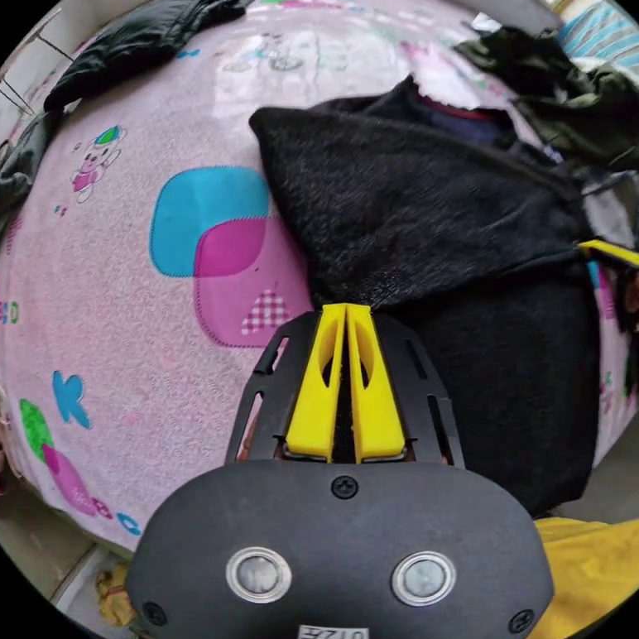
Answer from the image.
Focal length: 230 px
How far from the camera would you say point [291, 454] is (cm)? Depth: 6.4 centimeters.
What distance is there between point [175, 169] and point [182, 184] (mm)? Estimated: 28 millimeters.
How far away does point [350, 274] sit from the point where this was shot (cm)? Close to 19.6 centimeters.
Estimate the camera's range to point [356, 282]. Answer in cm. The camera is 19.7 centimeters from point [356, 282].
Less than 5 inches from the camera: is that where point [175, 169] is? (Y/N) N
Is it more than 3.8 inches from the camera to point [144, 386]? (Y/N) Y
